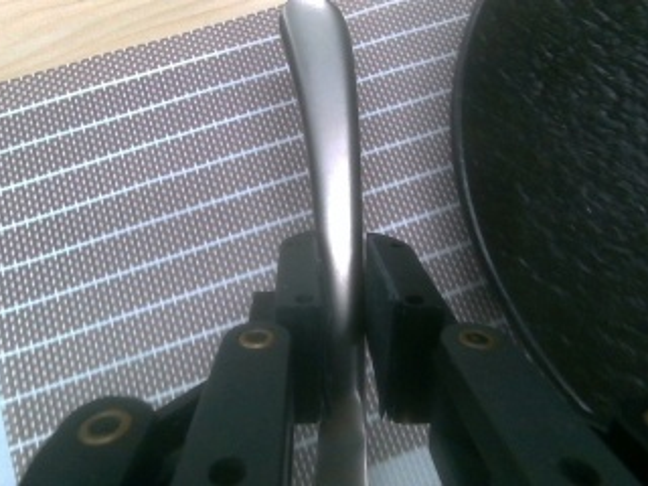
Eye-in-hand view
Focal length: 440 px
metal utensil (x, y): (331,171)
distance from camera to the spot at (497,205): 12.1 cm
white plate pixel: Not in this picture
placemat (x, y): (122,231)
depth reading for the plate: 13.5 cm
